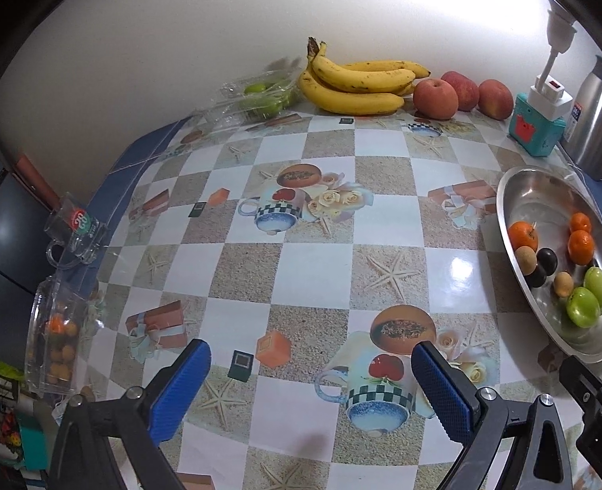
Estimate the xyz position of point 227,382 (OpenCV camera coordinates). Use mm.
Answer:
(-63, 112, 172)

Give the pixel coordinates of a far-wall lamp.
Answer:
(558, 14)

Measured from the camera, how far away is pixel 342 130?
310 mm

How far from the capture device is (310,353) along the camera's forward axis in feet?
0.569

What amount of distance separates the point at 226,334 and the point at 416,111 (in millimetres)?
408

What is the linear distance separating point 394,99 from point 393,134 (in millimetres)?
75

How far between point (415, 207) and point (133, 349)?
13.34 inches

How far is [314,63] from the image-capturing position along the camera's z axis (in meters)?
0.315

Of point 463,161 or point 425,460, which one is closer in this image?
point 425,460

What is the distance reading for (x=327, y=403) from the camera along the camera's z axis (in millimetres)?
149

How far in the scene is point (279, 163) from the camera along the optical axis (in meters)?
0.300

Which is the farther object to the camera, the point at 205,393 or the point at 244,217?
the point at 244,217

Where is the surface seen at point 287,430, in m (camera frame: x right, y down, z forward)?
(-0.011, 0.137, 0.143)

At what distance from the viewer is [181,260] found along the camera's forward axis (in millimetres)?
253

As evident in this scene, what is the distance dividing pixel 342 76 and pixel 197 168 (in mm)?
259

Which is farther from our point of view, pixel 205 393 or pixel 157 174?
pixel 157 174

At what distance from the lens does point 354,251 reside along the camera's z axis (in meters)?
0.212

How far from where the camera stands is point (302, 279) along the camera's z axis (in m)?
0.208
